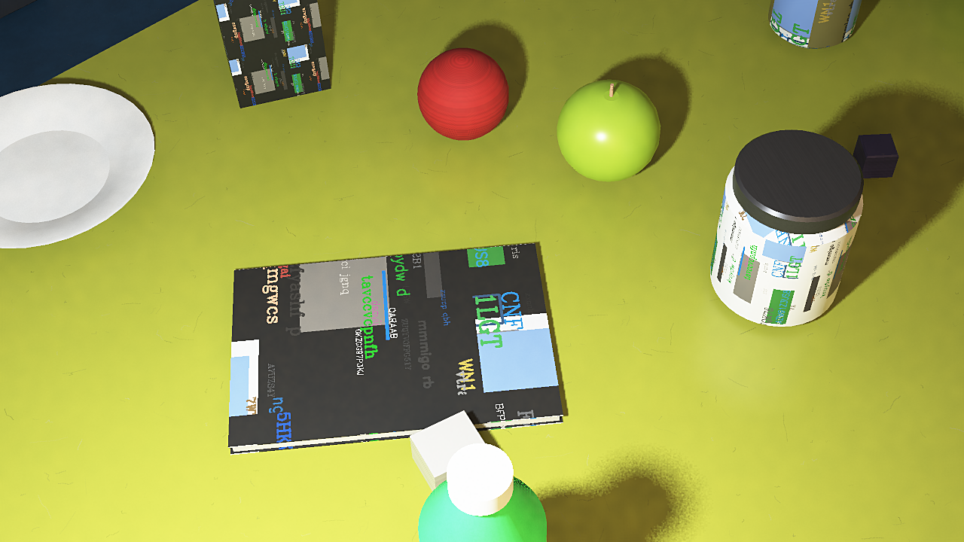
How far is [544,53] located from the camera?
39.06 inches

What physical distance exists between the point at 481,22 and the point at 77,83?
0.322 meters

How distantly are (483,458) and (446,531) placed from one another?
41 millimetres

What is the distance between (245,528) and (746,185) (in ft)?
1.178

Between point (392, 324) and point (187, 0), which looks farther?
point (187, 0)

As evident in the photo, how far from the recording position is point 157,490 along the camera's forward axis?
2.471 ft

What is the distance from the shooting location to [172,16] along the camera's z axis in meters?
1.032

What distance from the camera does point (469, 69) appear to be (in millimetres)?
886

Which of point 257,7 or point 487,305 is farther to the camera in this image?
point 257,7

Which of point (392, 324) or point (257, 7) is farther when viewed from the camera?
point (257, 7)

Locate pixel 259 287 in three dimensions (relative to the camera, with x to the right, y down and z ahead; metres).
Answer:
(-0.148, 0.011, 0.838)

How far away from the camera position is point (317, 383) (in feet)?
2.585

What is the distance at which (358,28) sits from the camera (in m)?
1.016

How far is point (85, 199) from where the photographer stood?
2.950 feet

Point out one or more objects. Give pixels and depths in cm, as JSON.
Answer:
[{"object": "ball", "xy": [463, 94], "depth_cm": 88.3}, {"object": "jar", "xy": [786, 227], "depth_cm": 74.4}]

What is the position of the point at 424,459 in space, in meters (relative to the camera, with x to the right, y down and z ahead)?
(-0.034, 0.110, 0.733)

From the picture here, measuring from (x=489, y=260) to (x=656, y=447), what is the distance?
0.174 metres

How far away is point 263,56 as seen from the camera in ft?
3.046
